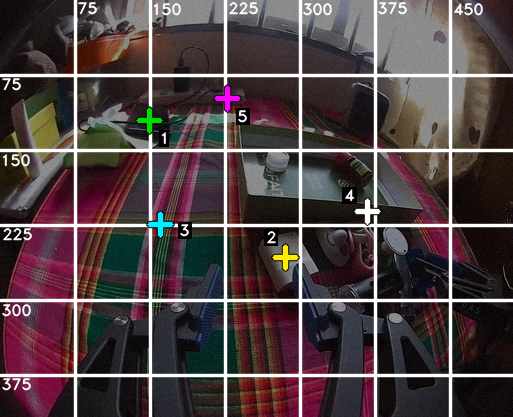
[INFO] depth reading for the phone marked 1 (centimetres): 26.0
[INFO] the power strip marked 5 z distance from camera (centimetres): 39.8
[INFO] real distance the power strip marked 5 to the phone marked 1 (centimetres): 21.2
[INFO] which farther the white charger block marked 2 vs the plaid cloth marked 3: plaid cloth
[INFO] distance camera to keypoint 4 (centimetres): 18.3
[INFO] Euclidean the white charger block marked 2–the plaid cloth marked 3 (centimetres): 11.4
